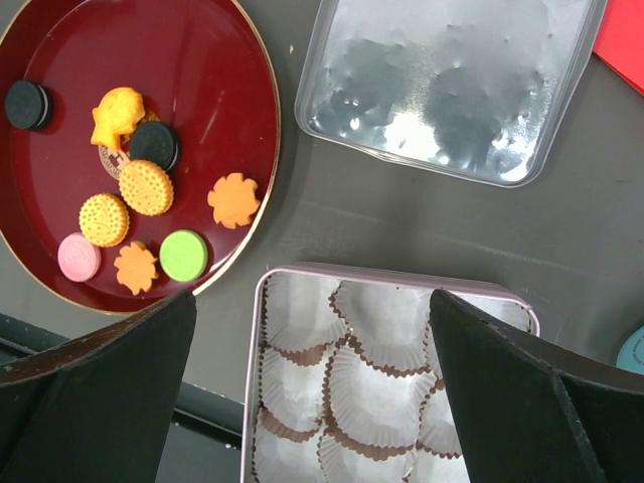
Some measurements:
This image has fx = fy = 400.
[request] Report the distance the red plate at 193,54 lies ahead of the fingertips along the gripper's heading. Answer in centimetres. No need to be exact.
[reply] 26 centimetres
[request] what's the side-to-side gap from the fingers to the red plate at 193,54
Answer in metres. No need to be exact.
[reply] left 0.10 metres
